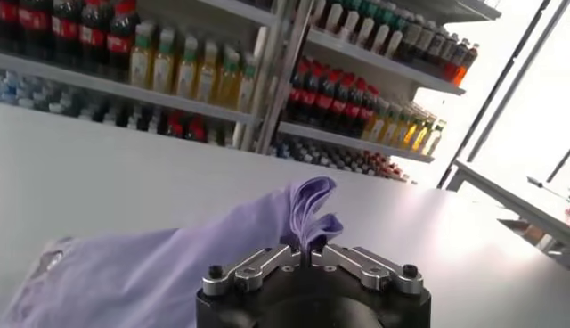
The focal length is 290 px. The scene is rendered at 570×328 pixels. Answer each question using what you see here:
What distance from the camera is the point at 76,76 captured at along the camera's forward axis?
2.946ft

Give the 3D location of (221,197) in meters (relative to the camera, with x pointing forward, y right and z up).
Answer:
(0.453, -0.103, -0.047)

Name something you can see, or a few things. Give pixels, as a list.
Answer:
- T-shirt [298, 218]

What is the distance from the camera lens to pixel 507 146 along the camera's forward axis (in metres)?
2.682

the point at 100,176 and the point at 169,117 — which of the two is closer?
the point at 100,176

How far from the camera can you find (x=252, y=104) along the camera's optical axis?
1.115 m

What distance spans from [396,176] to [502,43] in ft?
4.181

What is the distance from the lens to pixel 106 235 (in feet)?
1.017

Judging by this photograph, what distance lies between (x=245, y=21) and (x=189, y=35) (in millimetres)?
317

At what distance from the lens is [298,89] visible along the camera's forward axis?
1.154 meters

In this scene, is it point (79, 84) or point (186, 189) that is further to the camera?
point (79, 84)

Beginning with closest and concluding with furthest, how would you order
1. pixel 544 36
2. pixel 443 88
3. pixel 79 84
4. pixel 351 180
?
pixel 351 180 → pixel 79 84 → pixel 443 88 → pixel 544 36

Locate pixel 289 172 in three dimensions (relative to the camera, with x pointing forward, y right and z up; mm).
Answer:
(613, 3, -12)

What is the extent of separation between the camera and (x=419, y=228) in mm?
590

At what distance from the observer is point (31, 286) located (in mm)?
237

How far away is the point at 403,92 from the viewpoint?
5.643ft

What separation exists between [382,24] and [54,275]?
1.281 m

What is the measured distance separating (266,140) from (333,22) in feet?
1.709
